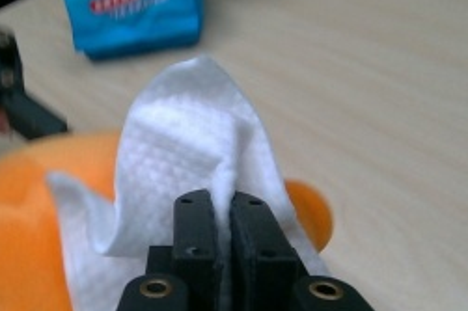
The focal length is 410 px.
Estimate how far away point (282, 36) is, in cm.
34.3
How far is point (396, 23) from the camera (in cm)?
32.7
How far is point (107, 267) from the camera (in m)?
0.108
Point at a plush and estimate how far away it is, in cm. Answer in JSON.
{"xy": [8, 285], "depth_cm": 12.3}
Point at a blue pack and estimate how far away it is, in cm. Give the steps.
Position in the image: (135, 8)
Endpoints: (69, 14), (202, 14)
Span in pixels = 202 − 69 = 133 px
Real span ≈ 11.0 cm
Distance = focal length × real span ÷ span in pixels = 410 × 11.0 ÷ 133 = 33.9 cm
